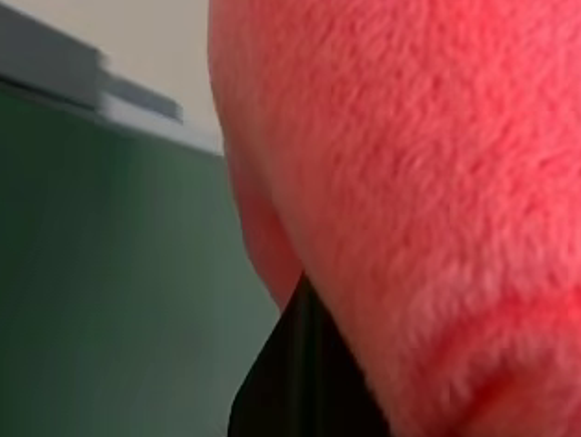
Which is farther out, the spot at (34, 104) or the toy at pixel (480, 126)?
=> the spot at (34, 104)
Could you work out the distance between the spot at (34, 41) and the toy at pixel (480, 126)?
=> 99 millimetres
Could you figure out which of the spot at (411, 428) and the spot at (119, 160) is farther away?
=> the spot at (119, 160)
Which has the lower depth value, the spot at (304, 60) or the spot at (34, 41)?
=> the spot at (304, 60)
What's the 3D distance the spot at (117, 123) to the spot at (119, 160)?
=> 8 millimetres
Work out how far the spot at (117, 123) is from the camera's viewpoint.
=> 154 millimetres
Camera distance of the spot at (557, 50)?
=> 56 millimetres
